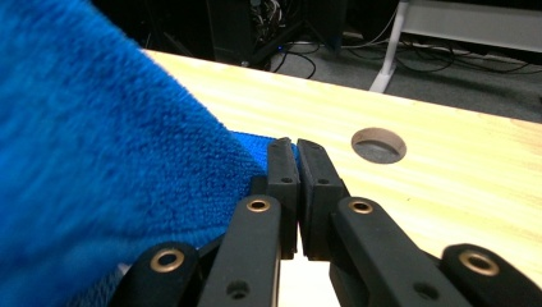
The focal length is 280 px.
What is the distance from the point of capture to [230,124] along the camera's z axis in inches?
11.70

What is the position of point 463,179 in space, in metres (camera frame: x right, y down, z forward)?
(0.158, 0.022, 0.227)

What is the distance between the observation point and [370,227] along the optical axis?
6.3cm

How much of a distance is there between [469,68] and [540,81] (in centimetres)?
30.3

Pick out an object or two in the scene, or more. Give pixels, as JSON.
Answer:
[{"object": "cloth", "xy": [96, 166]}]

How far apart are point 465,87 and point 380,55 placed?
492 mm

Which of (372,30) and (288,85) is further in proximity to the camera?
(372,30)

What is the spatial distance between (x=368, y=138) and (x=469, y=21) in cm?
129.5

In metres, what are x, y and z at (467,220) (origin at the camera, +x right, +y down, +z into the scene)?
(0.144, 0.049, 0.201)

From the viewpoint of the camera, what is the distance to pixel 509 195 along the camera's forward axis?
21.4cm

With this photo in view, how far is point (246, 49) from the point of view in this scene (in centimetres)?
147.5

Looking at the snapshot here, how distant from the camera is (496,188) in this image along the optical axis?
21.9 cm

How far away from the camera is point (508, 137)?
25.6 cm

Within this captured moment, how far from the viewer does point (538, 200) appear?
20.9 cm

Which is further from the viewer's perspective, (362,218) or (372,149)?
(372,149)

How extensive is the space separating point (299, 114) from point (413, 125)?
0.376 feet

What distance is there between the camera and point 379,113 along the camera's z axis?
0.29 m

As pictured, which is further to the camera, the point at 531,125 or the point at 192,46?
the point at 192,46
